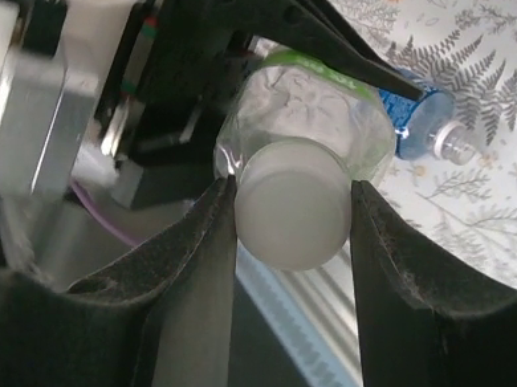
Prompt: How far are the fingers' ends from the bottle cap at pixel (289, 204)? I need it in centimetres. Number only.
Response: 1.3

